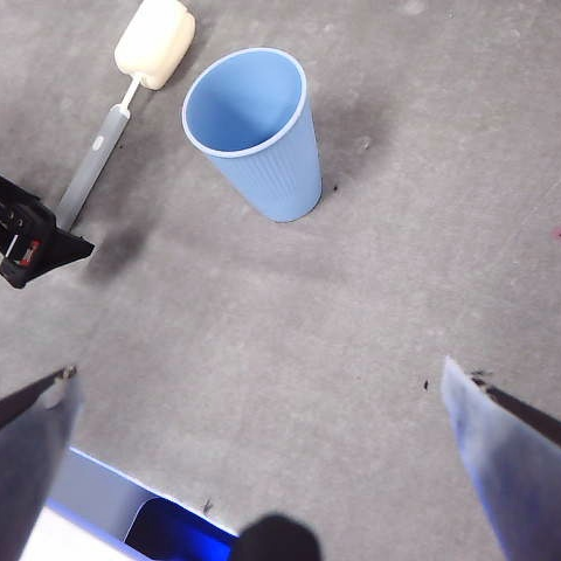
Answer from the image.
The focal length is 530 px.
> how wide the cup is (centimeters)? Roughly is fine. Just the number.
8
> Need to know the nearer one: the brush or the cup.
cup
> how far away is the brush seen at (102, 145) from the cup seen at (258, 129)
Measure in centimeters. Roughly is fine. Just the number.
17
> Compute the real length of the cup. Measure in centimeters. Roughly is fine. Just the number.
11
